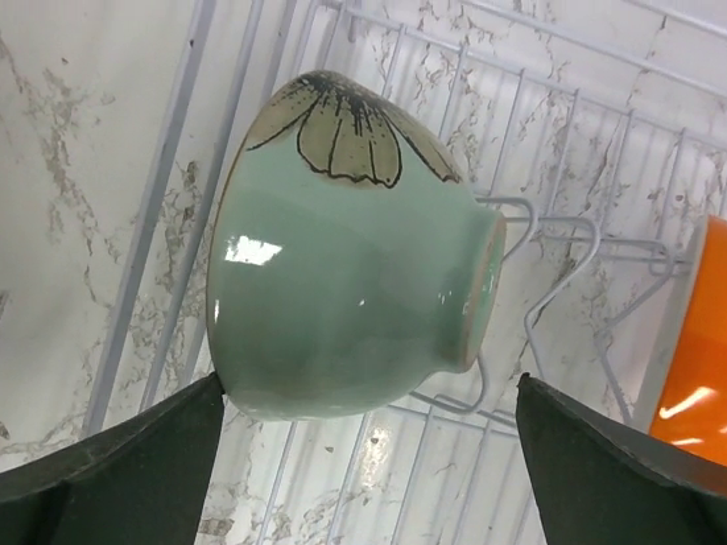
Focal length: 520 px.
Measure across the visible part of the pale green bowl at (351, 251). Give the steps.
Real span ≈ 9.2 cm
Edge pixels: (310, 417), (397, 108)
Span in the image = √((397 − 310)² + (417 − 108)²) = 321 px
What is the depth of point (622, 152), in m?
0.276
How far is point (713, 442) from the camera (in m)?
0.166
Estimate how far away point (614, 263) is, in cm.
27.8
